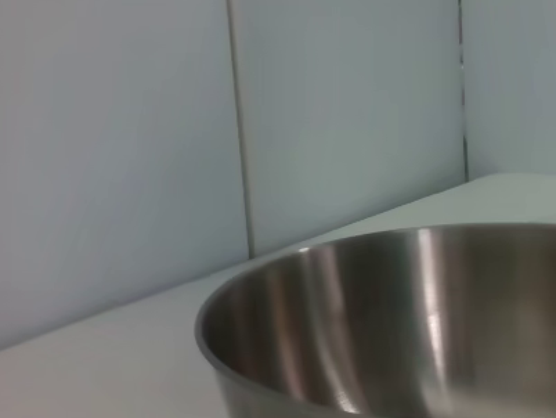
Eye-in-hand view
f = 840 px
How far does the surface at [383, 229] lie from the point of view of this shot?
(1) 187 millimetres
(2) 786 millimetres
(3) 384 millimetres
(4) 1610 millimetres
Answer:
2
How far does the surface at [233, 13] lie from the point of view of this shot?
(1) 1333 millimetres
(2) 350 millimetres
(3) 683 millimetres
Answer:
3
How far does the surface at [491, 256] lie from the point of view of this shot?
(1) 415 millimetres
(2) 270 millimetres
Answer:
1
How far does the surface at [285, 410] lie from the point of view of this shot?
(1) 126 millimetres
(2) 246 millimetres
Answer:
2
How far does the surface at [351, 277] lie from the point of view of this shot?
(1) 795 millimetres
(2) 406 millimetres
Answer:
2
How far does the surface at [238, 285] lie from the point of view of this shot?
(1) 363 millimetres
(2) 76 millimetres
(3) 128 millimetres
(4) 216 millimetres
Answer:
1
Find the depth of the surface at [83, 147].
(1) 596 millimetres
(2) 920 millimetres
(3) 1420 millimetres
(4) 386 millimetres
Answer:
1
